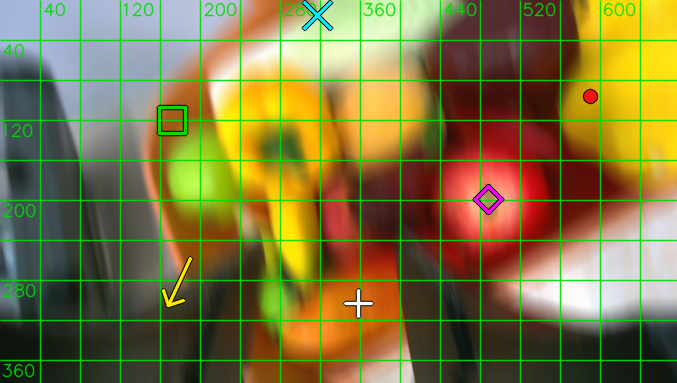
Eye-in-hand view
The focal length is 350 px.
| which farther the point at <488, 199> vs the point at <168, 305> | point at <488, 199> |
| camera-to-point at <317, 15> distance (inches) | 9.9 |
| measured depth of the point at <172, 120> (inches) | 12.2 |
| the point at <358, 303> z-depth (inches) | 7.3 |
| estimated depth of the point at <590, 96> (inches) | 6.8 |
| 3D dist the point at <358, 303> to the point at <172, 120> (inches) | 9.4 |
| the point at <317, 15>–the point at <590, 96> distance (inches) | 7.2 |
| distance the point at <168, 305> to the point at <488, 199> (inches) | 6.7 |
